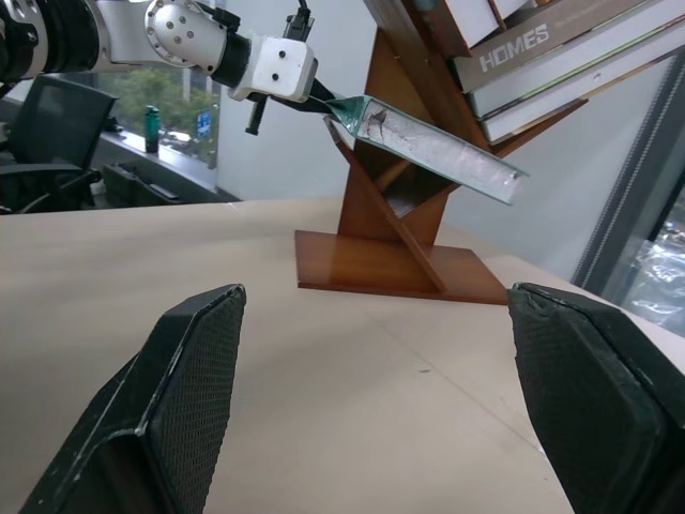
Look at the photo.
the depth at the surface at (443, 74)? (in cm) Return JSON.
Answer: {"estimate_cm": 40.8}
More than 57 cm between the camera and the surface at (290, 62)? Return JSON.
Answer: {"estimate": false}
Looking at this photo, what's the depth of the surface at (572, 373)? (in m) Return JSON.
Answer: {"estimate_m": 0.073}
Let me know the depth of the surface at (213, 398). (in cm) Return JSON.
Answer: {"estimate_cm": 8.0}
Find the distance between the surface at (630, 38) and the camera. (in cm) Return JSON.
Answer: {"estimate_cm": 40.2}
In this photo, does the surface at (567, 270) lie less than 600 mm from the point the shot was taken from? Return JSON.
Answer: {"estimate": false}
